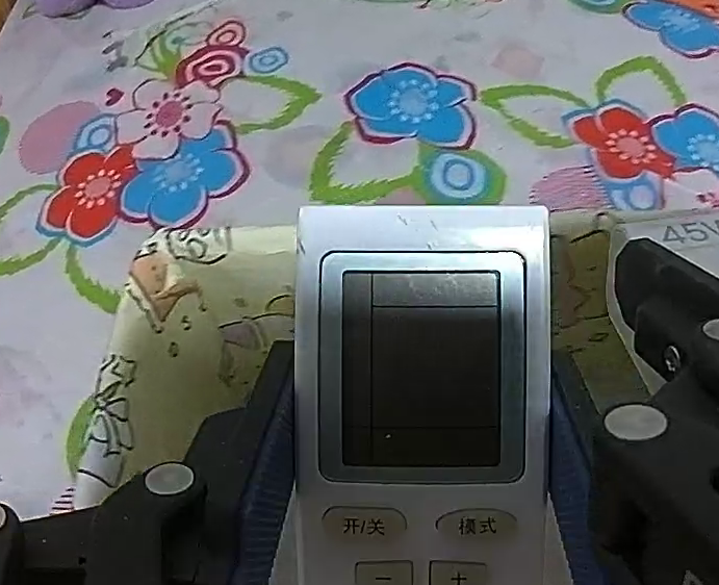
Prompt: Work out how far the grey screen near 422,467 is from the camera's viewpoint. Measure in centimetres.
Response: About 10.5 cm.

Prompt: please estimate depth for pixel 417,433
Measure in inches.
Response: About 4.2 in.

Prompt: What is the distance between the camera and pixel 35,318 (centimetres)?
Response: About 28.8 cm.

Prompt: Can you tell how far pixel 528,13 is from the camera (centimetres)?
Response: About 40.4 cm.

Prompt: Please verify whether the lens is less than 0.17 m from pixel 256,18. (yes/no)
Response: No.

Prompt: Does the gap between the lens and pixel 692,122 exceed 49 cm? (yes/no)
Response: No.

